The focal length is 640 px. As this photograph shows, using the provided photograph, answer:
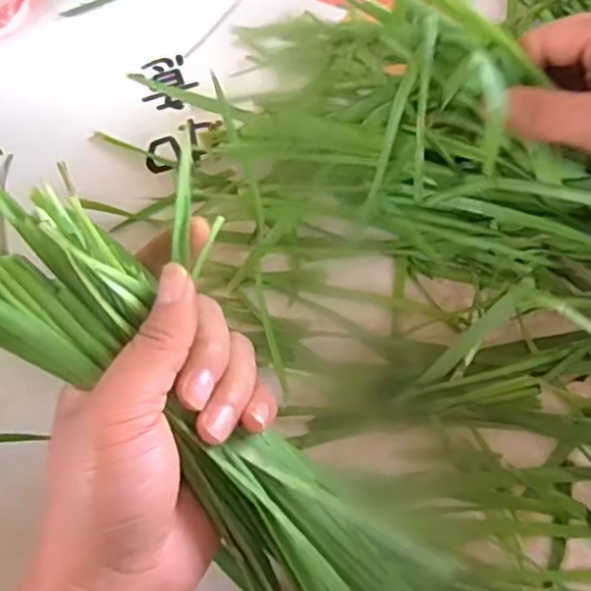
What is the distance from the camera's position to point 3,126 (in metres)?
0.405

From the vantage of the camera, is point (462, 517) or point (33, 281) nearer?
point (33, 281)

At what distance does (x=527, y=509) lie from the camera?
27.5cm

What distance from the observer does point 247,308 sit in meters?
0.329

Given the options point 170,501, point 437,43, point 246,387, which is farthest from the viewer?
point 437,43

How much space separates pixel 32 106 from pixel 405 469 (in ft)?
1.063

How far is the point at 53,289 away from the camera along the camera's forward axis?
22.5 cm

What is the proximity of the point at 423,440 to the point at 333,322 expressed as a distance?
0.073 m

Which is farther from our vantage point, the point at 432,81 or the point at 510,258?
the point at 510,258

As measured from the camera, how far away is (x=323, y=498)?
0.822ft

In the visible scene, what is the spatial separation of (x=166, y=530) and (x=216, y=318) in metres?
0.077

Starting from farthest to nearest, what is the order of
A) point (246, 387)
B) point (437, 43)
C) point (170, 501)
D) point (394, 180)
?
point (394, 180) → point (437, 43) → point (246, 387) → point (170, 501)

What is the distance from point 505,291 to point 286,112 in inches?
5.37

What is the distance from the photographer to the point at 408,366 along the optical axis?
0.302 m

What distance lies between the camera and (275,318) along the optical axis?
323mm

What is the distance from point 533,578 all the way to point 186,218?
20.1 centimetres

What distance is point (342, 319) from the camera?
0.325 metres

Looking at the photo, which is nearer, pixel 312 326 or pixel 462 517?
pixel 462 517

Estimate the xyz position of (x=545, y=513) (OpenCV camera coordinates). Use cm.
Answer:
(10.7, 9.3, 27.5)

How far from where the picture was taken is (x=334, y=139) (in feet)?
0.998

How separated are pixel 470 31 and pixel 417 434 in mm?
183

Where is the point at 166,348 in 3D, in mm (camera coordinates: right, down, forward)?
(-44, 18, 217)

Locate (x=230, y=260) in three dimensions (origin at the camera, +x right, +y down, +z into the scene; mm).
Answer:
(-35, -19, 340)
